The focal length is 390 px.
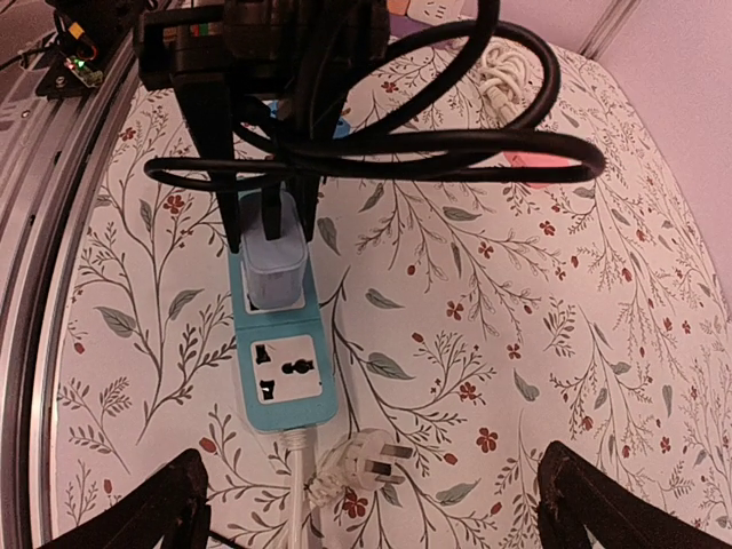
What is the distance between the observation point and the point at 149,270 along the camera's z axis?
231 mm

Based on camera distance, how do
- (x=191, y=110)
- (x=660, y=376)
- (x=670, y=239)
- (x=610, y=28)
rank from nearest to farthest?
(x=191, y=110) → (x=660, y=376) → (x=670, y=239) → (x=610, y=28)

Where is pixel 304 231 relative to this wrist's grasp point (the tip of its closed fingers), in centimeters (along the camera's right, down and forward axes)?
(-2.9, -7.1, 8.0)

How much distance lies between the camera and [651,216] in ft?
1.284

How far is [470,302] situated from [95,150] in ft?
1.085

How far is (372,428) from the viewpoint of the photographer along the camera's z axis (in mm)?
220

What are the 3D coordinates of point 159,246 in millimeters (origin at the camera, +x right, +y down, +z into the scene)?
(-142, -18, 240)

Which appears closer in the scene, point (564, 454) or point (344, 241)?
point (564, 454)

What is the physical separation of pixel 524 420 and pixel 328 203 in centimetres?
21.2

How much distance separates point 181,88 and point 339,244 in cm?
17.0

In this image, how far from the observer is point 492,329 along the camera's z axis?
0.270 metres

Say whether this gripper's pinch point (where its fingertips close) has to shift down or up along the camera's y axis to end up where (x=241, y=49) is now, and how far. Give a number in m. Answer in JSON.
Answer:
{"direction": "up", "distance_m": 0.099}

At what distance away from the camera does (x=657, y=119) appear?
18.85 inches

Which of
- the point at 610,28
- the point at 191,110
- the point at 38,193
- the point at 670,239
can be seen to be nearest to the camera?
the point at 191,110

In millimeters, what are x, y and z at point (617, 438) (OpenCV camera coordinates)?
(203, 136, 254)

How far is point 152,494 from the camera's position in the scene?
6.7 cm

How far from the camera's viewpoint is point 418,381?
9.53 inches

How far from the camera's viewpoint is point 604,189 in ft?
1.260

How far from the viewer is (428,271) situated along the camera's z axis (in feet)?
0.916

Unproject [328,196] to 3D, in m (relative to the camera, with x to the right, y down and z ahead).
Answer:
(-0.029, -0.057, 0.288)

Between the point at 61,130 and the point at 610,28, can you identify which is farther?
the point at 610,28

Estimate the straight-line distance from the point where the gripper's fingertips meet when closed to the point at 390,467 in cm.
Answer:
12.8

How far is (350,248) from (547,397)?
0.593ft

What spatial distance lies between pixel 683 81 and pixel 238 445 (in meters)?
0.717

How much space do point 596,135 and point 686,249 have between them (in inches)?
7.61

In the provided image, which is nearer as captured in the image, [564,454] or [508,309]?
[564,454]

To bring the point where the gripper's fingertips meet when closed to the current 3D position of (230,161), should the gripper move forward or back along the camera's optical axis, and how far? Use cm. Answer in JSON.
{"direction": "forward", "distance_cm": 3.6}
